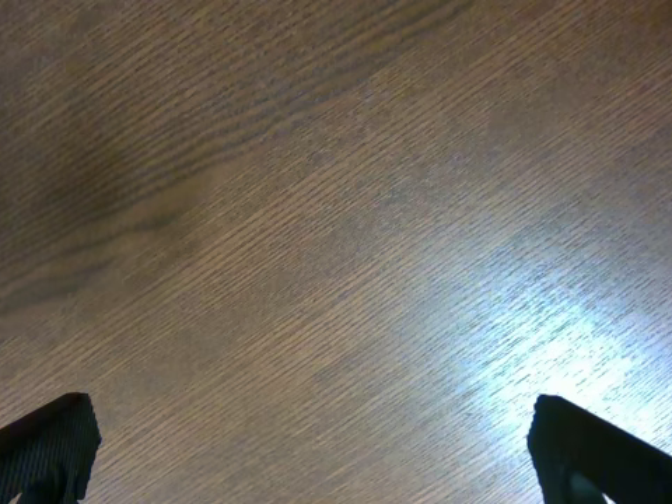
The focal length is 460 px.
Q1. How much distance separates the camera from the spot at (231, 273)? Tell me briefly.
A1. Estimated at 20.6 cm.

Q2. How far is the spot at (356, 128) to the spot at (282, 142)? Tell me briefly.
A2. About 3.4 cm, straight-line.

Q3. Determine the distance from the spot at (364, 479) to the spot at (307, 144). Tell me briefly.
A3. Best guess: 16.2 cm.

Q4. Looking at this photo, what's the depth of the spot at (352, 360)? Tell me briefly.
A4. Roughly 21.6 cm from the viewpoint.

